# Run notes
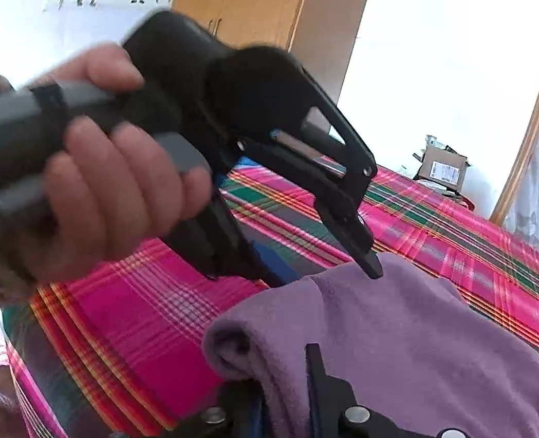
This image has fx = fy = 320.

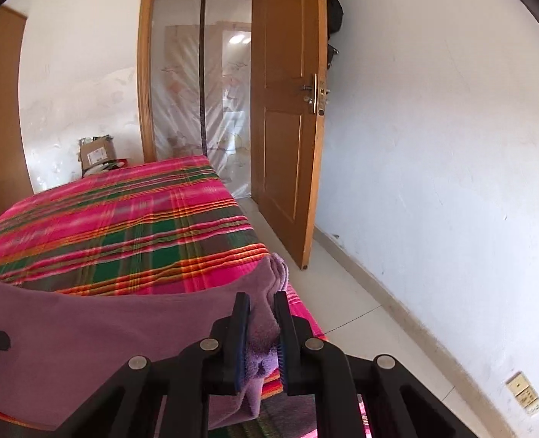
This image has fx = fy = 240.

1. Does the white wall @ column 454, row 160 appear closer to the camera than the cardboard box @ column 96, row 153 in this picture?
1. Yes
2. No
1. Yes
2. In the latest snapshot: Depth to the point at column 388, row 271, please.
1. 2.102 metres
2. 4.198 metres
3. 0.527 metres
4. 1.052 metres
4. 1.052 metres
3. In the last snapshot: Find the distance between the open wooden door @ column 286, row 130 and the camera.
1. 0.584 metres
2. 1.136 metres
2. 1.136 metres
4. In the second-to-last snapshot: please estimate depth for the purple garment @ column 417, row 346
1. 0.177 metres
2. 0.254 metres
1. 0.177 metres
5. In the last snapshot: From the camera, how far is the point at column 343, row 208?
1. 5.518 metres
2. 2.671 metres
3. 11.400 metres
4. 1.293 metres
4. 1.293 metres
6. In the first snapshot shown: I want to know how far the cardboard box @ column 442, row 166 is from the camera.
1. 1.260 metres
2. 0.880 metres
1. 1.260 metres
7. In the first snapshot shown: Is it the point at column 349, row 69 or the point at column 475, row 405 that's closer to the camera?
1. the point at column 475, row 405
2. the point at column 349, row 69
1. the point at column 475, row 405
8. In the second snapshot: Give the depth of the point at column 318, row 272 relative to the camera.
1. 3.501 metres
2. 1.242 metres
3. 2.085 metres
2. 1.242 metres
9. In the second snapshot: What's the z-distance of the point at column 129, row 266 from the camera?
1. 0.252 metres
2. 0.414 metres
1. 0.252 metres
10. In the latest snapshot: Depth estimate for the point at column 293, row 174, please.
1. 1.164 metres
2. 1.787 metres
1. 1.164 metres
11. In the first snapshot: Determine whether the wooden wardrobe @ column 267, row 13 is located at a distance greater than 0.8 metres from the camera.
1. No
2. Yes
2. Yes
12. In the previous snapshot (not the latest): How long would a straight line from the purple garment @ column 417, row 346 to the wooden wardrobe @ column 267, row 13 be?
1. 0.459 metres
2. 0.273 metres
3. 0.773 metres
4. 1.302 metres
4. 1.302 metres
